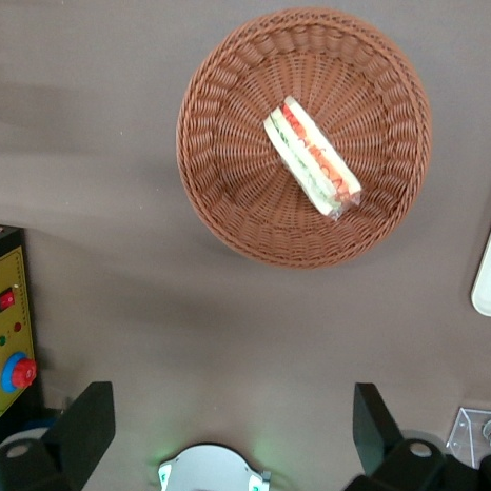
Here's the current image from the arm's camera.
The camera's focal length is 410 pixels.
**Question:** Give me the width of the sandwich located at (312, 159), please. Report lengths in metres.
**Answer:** Somewhere near 0.051 metres.

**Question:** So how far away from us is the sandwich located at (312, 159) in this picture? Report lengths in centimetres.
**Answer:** Depth: 43.9 centimetres.

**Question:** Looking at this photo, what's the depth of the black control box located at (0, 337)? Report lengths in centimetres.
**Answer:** Around 54.2 centimetres.

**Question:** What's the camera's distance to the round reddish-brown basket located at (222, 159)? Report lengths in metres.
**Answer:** Its depth is about 0.521 metres.

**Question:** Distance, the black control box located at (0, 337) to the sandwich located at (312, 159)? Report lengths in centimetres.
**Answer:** About 46.8 centimetres, straight-line.

